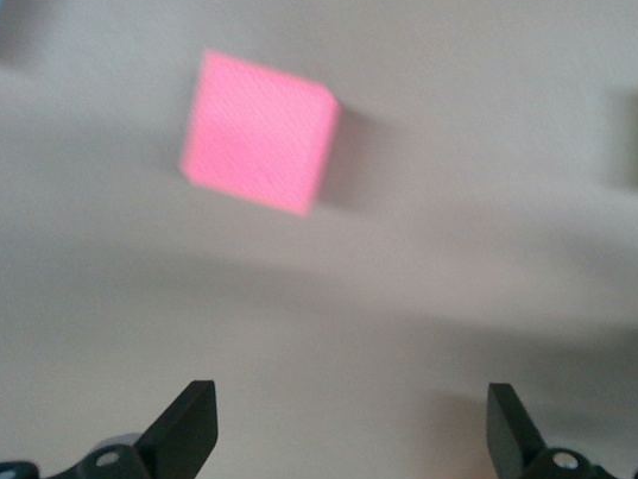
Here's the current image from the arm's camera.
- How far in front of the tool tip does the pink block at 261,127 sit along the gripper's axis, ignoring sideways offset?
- 6.5 centimetres
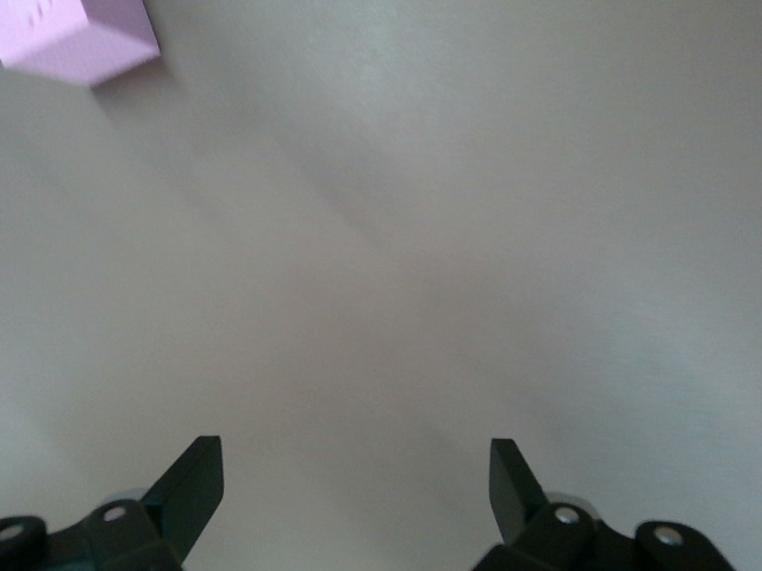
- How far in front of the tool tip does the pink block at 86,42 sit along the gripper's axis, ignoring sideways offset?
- 11.3 centimetres
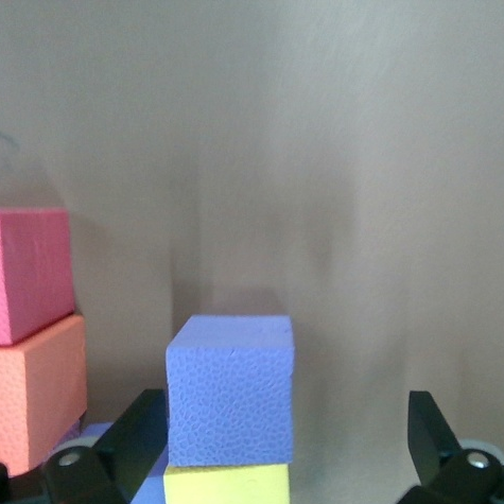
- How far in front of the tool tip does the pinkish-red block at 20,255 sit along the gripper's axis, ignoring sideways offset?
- 3.0 centimetres
